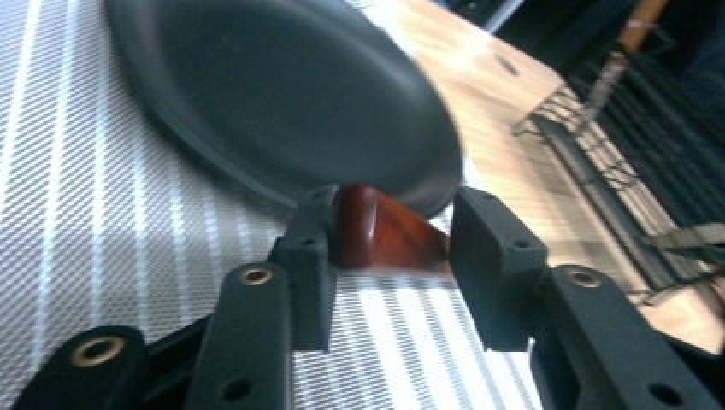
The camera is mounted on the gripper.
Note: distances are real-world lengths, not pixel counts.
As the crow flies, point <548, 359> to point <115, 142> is 0.16 meters.
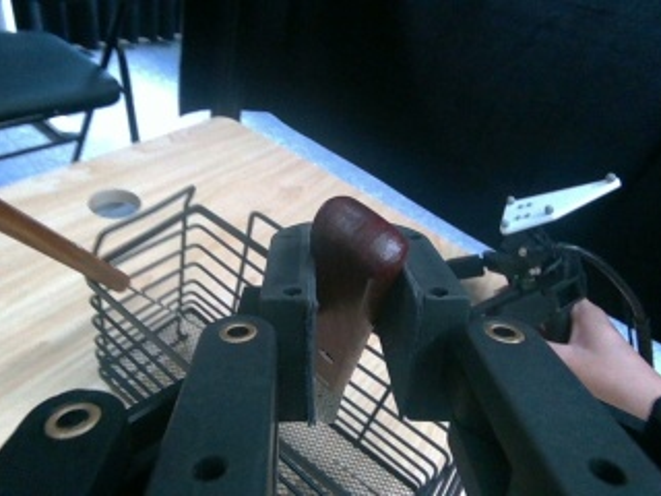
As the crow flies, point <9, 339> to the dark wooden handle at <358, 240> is 0.33 meters.
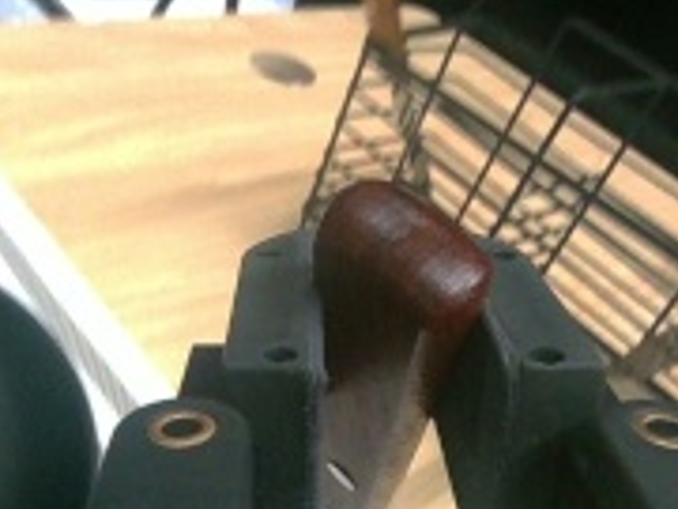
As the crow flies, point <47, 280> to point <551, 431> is 0.31 meters.
